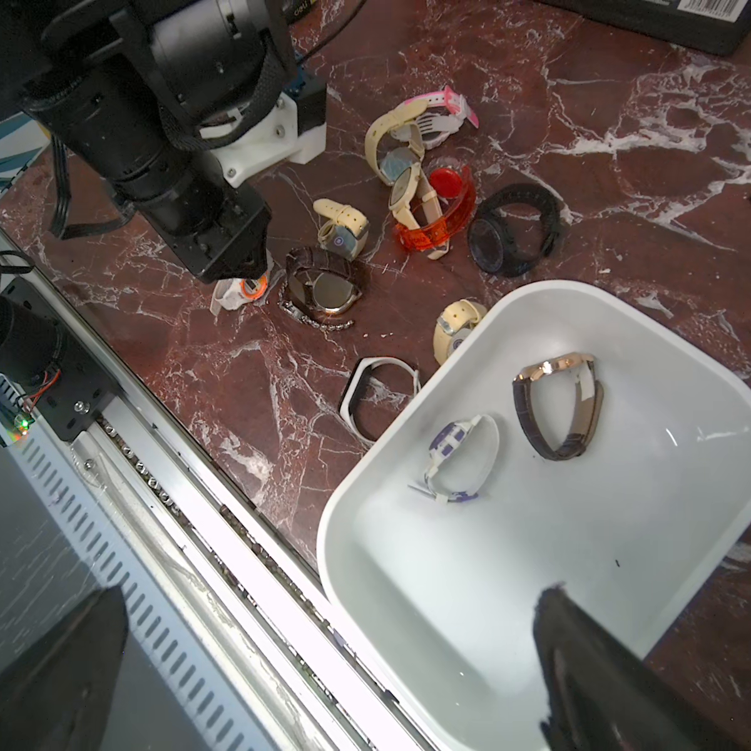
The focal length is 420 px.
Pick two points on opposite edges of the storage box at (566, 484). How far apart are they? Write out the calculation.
Actual size ≈ 24.8 cm
Edges: (391, 691), (689, 342)
Apparent size = √((689 − 391)² + (691 − 342)²) = 459 px
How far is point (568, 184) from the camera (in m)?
0.355
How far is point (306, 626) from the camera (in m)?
0.311
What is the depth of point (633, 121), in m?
0.356
